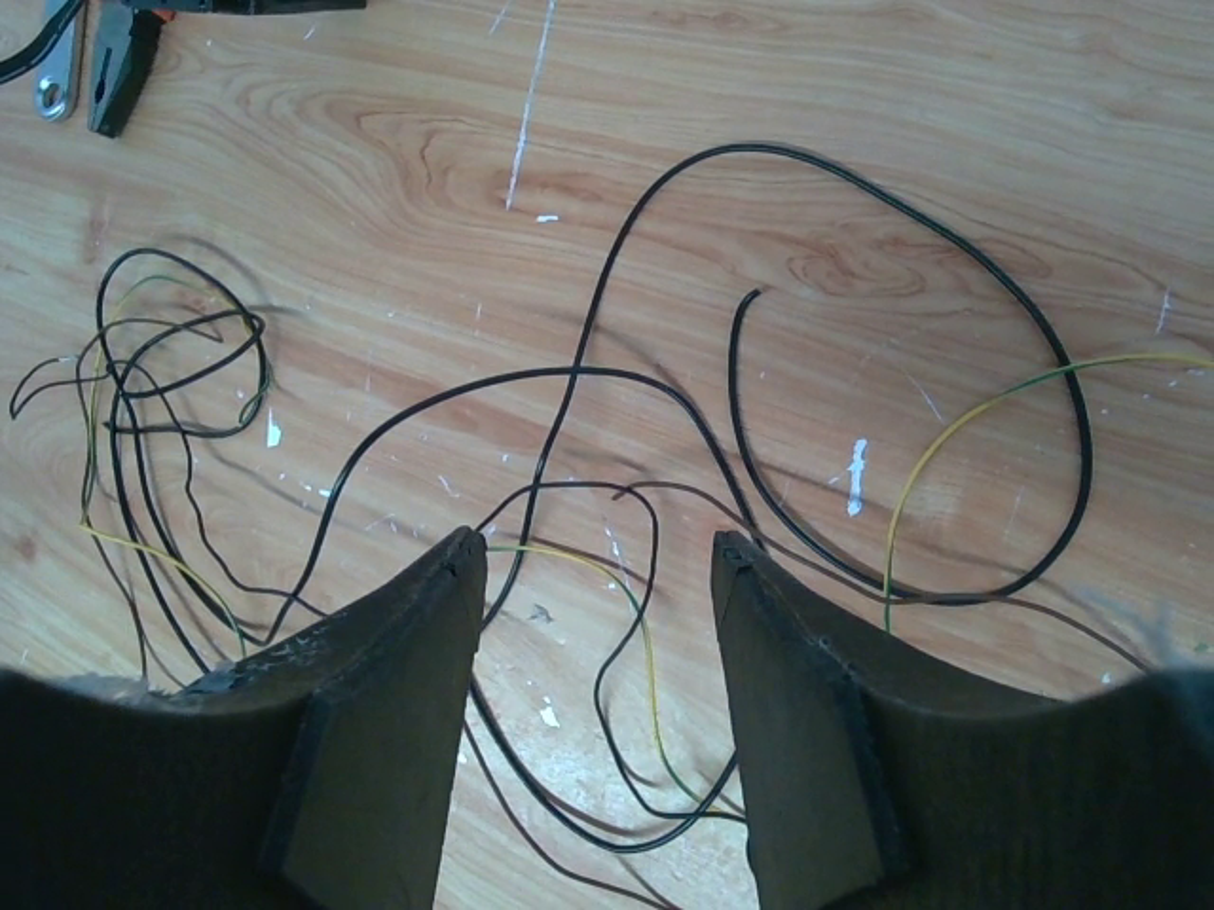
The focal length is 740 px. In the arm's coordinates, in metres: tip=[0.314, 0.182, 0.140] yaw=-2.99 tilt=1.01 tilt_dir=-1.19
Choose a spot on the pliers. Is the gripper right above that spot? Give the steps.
Pliers: at (128, 33)
Going straight down, the gripper lands at: (704, 539)
Offset right in the picture ≈ -0.286 m
Offset up in the picture ≈ 0.252 m
Picture right, in the arm's axes = (cos(yaw), sin(yaw)) = (cos(-2.99), sin(-2.99)) = (-0.989, -0.151)
Picture up, in the arm's axes = (-sin(yaw), cos(yaw)) = (0.151, -0.989)
Move = offset right × picture right + offset up × picture up = -0.286 × (-0.989, -0.151) + 0.252 × (0.151, -0.989) = (0.321, -0.206) m
Target = tip + move = (0.314, 0.182) + (0.321, -0.206) = (0.635, -0.024) m
Distance to move = √(0.321² + (-0.206)²) = 0.381 m
Lined up (within 0.02 m)? 0.381 ≥ 0.02, so no
